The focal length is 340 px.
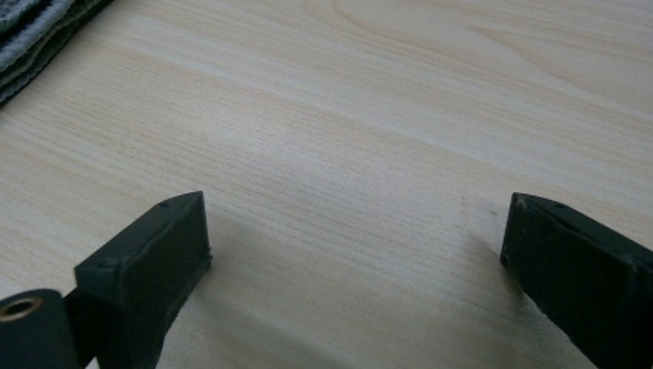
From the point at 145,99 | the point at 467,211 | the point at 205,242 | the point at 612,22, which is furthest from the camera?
the point at 612,22

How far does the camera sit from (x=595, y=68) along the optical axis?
0.138 metres

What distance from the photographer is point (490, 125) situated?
0.408 feet

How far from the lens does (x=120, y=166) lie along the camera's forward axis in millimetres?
116

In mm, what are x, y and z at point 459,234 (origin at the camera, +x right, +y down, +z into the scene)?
(42, 16, 105)

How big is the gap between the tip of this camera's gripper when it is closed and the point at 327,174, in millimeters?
13

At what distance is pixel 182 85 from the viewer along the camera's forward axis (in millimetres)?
134

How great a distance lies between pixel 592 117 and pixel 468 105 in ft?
0.152

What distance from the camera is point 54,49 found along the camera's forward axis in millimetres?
142

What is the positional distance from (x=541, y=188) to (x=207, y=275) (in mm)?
112

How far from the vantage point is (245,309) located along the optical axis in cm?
9.4

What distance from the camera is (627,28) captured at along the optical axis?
0.150m

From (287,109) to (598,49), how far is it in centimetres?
13.6

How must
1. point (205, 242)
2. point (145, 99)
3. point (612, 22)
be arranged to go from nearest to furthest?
point (205, 242)
point (145, 99)
point (612, 22)

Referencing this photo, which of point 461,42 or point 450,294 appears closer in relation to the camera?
point 450,294

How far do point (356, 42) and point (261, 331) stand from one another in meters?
0.120

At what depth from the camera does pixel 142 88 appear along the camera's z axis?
0.133 metres

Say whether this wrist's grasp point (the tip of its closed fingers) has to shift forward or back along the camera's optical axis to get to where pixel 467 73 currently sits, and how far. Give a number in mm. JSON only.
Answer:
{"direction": "forward", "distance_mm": 24}

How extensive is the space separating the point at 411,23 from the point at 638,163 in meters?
0.102

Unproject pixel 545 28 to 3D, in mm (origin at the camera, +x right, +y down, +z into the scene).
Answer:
(99, -70, 150)

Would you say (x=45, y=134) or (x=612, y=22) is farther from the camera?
(x=612, y=22)

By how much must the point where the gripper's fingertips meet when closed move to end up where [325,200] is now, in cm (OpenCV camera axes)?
(-0.9, -0.1, -0.2)

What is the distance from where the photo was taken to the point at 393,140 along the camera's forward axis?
0.121 metres

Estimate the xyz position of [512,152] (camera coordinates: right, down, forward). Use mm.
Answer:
(66, -11, 119)

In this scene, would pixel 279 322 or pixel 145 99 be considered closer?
pixel 279 322

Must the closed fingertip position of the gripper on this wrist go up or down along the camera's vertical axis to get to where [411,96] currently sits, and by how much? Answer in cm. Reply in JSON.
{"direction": "up", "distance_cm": 4.1}
